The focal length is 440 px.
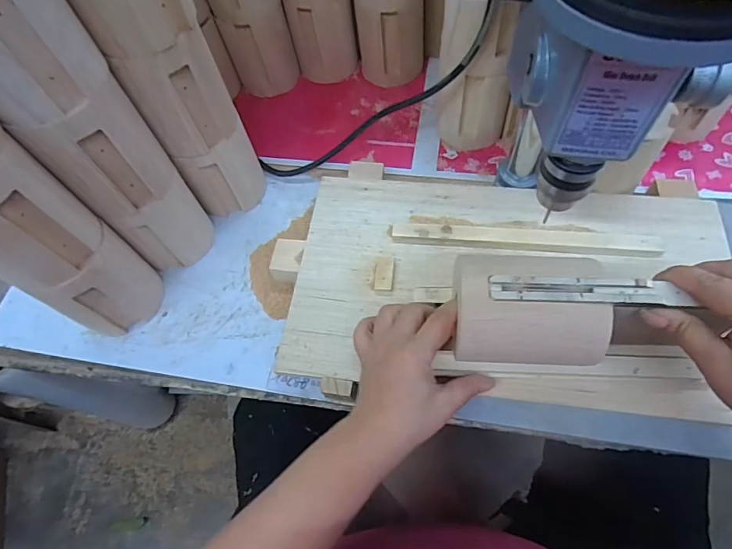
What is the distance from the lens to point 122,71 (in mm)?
332

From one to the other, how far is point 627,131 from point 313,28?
0.42 m

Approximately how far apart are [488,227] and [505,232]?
0.054 feet

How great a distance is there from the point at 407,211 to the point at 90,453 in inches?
41.47

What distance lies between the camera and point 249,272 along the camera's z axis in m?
0.46

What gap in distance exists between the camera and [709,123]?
46.6cm

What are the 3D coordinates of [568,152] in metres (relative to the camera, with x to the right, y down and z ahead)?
(0.105, -0.063, 0.221)

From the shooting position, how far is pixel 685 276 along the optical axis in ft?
0.90

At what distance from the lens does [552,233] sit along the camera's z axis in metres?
0.40

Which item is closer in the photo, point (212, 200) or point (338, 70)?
point (212, 200)

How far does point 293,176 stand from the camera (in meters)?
0.51

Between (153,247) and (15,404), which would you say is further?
(15,404)

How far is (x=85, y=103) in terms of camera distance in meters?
0.30

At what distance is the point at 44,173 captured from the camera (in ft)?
1.05

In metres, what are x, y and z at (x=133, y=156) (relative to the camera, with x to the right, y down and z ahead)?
(-0.179, -0.091, 0.348)

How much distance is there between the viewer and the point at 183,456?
1.05 metres

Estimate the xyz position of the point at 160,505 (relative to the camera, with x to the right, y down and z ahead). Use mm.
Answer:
(-456, 515, 999)

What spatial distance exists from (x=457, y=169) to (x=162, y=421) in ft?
3.13

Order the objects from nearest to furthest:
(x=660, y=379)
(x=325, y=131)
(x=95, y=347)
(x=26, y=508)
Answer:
(x=660, y=379) < (x=95, y=347) < (x=325, y=131) < (x=26, y=508)

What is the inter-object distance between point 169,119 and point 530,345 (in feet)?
1.10

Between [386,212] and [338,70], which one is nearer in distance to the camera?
[386,212]

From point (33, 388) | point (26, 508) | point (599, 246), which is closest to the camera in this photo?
point (599, 246)

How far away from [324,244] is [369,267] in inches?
1.98
